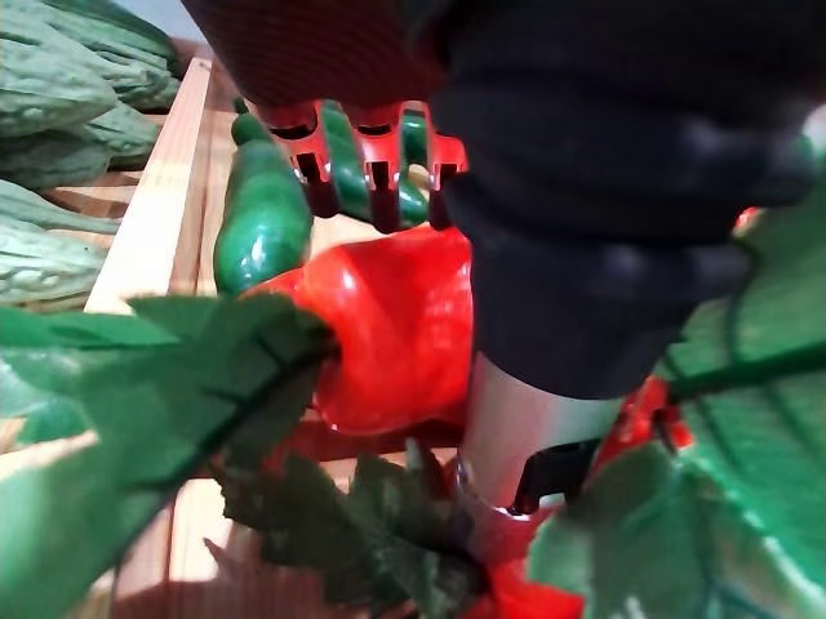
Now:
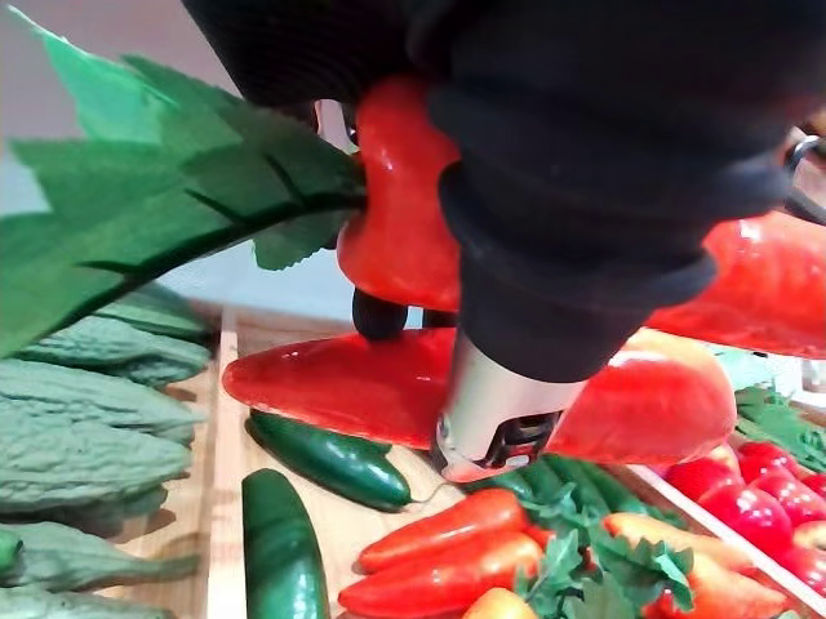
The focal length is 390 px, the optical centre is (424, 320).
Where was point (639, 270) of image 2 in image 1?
on the gripper
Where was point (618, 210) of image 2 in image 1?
on the gripper
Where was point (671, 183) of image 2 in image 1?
on the gripper
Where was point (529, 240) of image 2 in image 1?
on the gripper
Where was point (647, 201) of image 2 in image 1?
on the gripper
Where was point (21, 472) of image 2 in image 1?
out of view
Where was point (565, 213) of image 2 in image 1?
on the gripper
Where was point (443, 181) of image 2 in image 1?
on the gripper
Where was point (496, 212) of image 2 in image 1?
on the gripper
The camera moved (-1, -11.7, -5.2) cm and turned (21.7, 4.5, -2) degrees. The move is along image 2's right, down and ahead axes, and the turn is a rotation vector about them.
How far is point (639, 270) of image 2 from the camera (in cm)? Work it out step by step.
In image 1: it moves with the camera, so can't triangulate
Depth ≈ 6.0 cm
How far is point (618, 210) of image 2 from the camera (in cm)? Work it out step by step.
In image 1: it moves with the camera, so can't triangulate
Depth ≈ 5.2 cm
